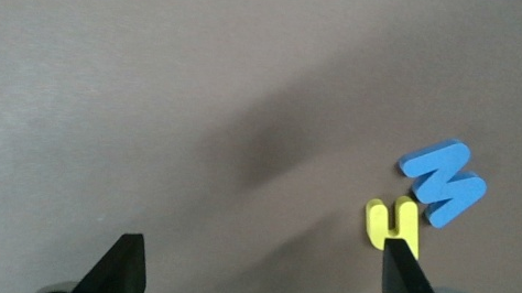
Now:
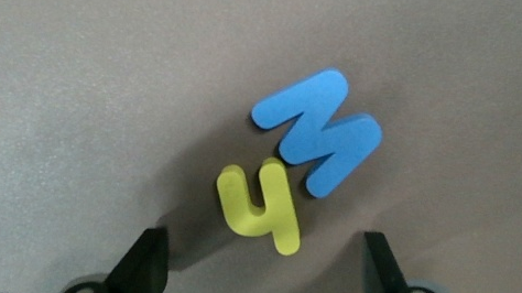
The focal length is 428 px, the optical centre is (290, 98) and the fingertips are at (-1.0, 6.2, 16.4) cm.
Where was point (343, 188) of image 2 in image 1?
[454, 224]
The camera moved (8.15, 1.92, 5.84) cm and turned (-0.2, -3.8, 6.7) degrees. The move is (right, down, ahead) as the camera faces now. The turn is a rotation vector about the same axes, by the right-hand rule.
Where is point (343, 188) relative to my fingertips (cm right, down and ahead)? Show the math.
Same point in image 1: (454, 224)
Lens distortion: small
With the camera's turn undone = (454, 224) rotated by (0.2, 3.8, -6.7) degrees = (501, 204)
Parallax in x = 501 - 343 = 158 px
Pixels from centre = 501 - 290 = 211 px
Depth = (focal length * move right - pixels from centre * move ahead) / parallax = (428 * 8.15 - 211 * 5.84) / 158 = (3488.2 - 1232.24) / 158 = 2255.96 / 158 = 14.3 cm
Right of the camera = (x - centre x) * depth / focal length = (343 - 290) * 14.3 / 428 = 1.8 cm
Down from the camera = (y - centre y) * depth / focal length = (188 - 98) * 14.3 / 428 = 3.0 cm
From the fingertips = (right, down, depth) - fingertips = (1.8, 3.0, 14.3) - (-1.0, 6.2, 16.4) = (2.8, -3.2, -2.1) cm
Between the fingers? no
